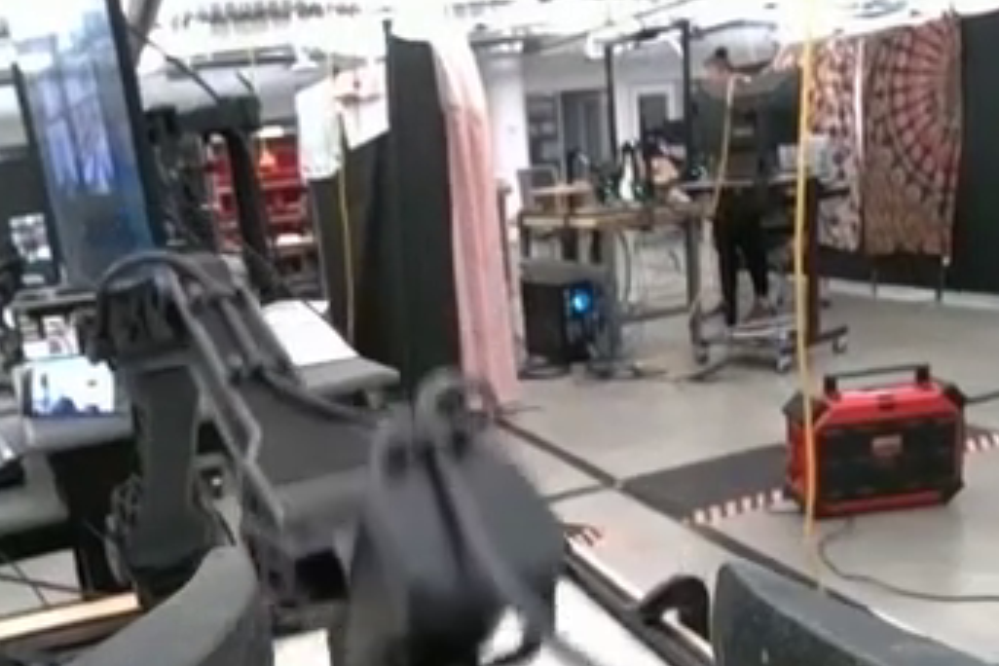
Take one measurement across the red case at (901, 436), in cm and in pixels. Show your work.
Actual size: about 53.5 cm
Opposite edges: (788, 449), (965, 430)
Size in the image = sqrt((965 - 788)^2 + (449 - 430)^2) = 178 px
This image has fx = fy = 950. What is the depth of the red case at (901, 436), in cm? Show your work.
Distance from the camera = focal length * actual size / size in the image = 950 * 53.5 / 178 = 285.5 cm
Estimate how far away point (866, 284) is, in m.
6.143
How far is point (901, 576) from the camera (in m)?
2.567
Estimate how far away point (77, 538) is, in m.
1.094
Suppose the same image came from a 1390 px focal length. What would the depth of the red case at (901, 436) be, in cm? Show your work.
Distance from the camera = focal length * actual size / size in the image = 1390 * 53.5 / 178 = 417.8 cm
